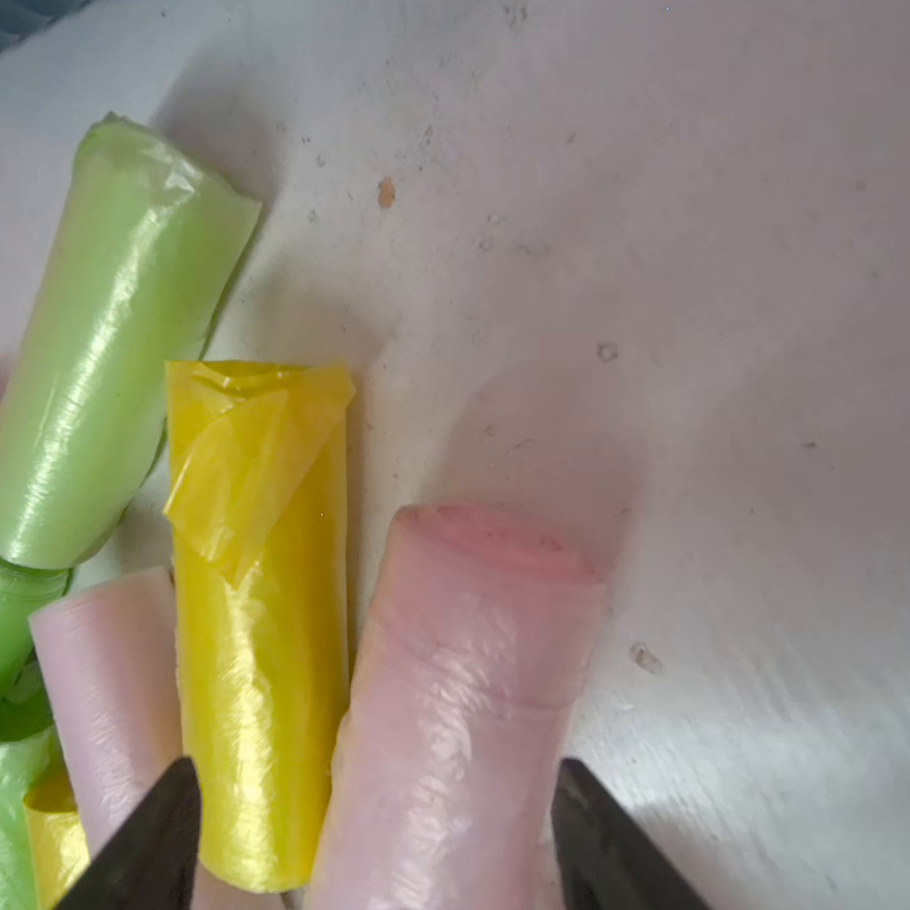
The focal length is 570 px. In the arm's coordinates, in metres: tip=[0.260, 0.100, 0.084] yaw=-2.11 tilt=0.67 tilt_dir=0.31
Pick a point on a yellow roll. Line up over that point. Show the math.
Yellow roll: pixel (262, 627)
Where the gripper would land: (457, 709)
Offset right in the picture ≈ -0.058 m
Offset up in the picture ≈ 0.006 m
Picture right, in the arm's axes = (cos(yaw), sin(yaw)) = (cos(-2.11), sin(-2.11)) = (-0.513, -0.858)
Picture up, in the arm's axes = (-sin(yaw), cos(yaw)) = (0.858, -0.513)
Move = offset right · picture right + offset up · picture up = -0.058 · (-0.513, -0.858) + 0.006 · (0.858, -0.513) = (0.035, 0.047) m
Target = tip + move = (0.260, 0.100) + (0.035, 0.047) = (0.295, 0.147) m
Distance to move = √(0.035² + 0.047²) = 0.059 m
Lined up to begin with (within 0.02 m)? 0.059 ≥ 0.02, so no
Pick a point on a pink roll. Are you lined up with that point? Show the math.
Pink roll: pixel (459, 730)
Where the gripper would land: (457, 709)
Offset right in the picture ≈ 0.000 m
Offset up in the picture ≈ -0.004 m
Picture right, in the arm's axes = (cos(yaw), sin(yaw)) = (cos(-2.11), sin(-2.11)) = (-0.513, -0.858)
Picture up, in the arm's axes = (-sin(yaw), cos(yaw)) = (0.858, -0.513)
Move = offset right · picture right + offset up · picture up = 0.000 · (-0.513, -0.858) + (-0.004) · (0.858, -0.513) = (-0.003, 0.002) m
Target = tip + move = (0.260, 0.100) + (-0.003, 0.002) = (0.257, 0.102) m
Distance to move = √((-0.003)² + 0.002²) = 0.004 m
Lined up (within 0.02 m)? 0.004 < 0.02, so yes
